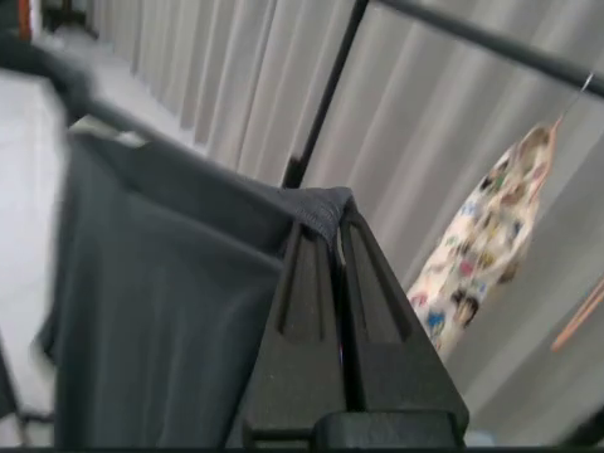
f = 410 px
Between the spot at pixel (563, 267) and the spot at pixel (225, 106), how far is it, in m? ~1.74 m
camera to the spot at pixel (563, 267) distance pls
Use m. ~1.10 m
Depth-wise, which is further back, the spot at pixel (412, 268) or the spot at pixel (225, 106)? the spot at pixel (225, 106)
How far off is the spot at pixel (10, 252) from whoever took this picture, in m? ~1.37 m
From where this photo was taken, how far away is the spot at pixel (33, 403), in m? ~1.02 m
